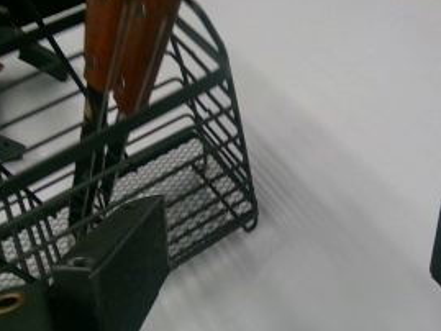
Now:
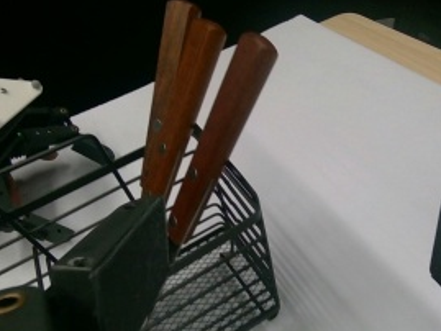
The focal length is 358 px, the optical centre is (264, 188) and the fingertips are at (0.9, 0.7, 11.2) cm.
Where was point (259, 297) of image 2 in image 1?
[235, 206]
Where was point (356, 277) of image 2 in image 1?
[343, 187]
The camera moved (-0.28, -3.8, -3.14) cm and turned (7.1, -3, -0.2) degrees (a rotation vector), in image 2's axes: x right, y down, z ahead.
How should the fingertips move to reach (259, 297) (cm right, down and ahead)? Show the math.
In image 1: (235, 206)
Lens distortion: small
With the camera's turn undone = (235, 206) rotated by (-7.1, 3, 0.2) degrees = (253, 251)
Shift in y = 251 − 297 = -46 px
Pixels from centre = 251 − 188 = 63 px
Depth = (focal length × move down − pixels from centre × move ahead) / shift = (358 × (-3.8) − 63 × (-3.14)) / (-46) = (-1360.4 − (-197.82)) / (-46) = -1162.58 / (-46) = 25.3 cm
Right of the camera = (x − centre x) × depth / focal length = (259 − 264) × 25.3 / 358 = -0.4 cm
Down from the camera = (y − centre y) × depth / focal length = (297 − 188) × 25.3 / 358 = 7.7 cm
Offset = (right, down, depth) − fingertips = (-0.4, 7.7, 25.3) − (0.9, 0.7, 11.2) = (-1.3, 7.0, 14.1) cm
If I closed now, would that point be between the fingertips? no
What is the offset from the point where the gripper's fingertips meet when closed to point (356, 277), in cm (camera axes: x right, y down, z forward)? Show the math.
In image 1: (343, 187)
Lens distortion: small
With the camera's turn undone = (343, 187) rotated by (-7.1, 3, 0.2) degrees = (364, 232)
Shift in y = 232 − 277 = -45 px
Pixels from centre = 232 − 188 = 44 px
Depth = (focal length × move down − pixels from centre × move ahead) / shift = (358 × (-3.8) − 44 × (-3.14)) / (-45) = (-1360.4 − (-138.16)) / (-45) = -1222.24 / (-45) = 27.2 cm
Right of the camera = (x − centre x) × depth / focal length = (356 − 264) × 27.2 / 358 = 7.0 cm
Down from the camera = (y − centre y) × depth / focal length = (277 − 188) × 27.2 / 358 = 6.8 cm
Offset = (right, down, depth) − fingertips = (7.0, 6.8, 27.2) − (0.9, 0.7, 11.2) = (6.1, 6.1, 16.0) cm
If I closed now, would that point be between the fingertips? no
